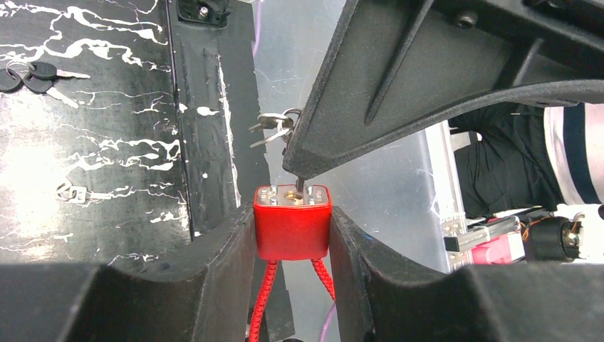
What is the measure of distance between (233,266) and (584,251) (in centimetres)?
91.9

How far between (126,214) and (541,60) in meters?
0.395

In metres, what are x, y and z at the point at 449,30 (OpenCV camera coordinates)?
(0.052, -0.049, 0.104)

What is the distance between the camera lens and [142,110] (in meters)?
0.388

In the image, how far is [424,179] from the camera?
0.641 meters

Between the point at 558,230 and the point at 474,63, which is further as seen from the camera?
the point at 558,230

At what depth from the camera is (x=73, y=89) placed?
353mm

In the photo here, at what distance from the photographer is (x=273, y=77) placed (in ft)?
1.611

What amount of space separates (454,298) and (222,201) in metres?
0.407

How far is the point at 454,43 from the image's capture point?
0.105 m

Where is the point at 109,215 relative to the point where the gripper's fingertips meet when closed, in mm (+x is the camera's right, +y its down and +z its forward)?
(-214, 30, 204)

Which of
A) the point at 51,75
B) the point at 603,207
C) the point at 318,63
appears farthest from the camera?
the point at 603,207

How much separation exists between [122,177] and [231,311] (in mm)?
340

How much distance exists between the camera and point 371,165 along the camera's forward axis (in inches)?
22.46

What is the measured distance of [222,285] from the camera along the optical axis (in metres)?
0.075

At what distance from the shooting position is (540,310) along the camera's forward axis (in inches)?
1.21

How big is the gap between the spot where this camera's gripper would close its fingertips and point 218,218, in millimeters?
290

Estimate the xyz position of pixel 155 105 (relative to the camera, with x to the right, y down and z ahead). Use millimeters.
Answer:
(-182, -88, 396)

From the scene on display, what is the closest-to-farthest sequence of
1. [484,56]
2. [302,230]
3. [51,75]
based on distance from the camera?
[484,56] → [302,230] → [51,75]

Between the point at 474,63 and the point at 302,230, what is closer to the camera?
the point at 474,63

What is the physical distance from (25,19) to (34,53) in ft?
0.129

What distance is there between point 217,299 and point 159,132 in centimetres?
37.0

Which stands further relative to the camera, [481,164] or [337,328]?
[481,164]

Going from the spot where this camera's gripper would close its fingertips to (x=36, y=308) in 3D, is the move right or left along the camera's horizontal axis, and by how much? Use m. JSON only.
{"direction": "left", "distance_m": 0.024}

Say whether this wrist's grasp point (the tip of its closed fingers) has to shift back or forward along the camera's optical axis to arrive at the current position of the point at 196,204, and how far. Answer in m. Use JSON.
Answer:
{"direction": "forward", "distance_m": 0.256}

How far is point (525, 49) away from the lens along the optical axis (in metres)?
0.099

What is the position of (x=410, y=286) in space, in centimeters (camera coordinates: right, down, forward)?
(1.7, 1.6, 4.4)
